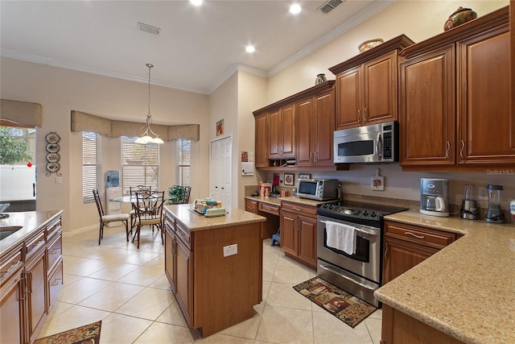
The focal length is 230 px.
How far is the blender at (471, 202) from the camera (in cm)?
207.2
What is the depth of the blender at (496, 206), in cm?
193.4
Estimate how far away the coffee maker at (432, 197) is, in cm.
218.9
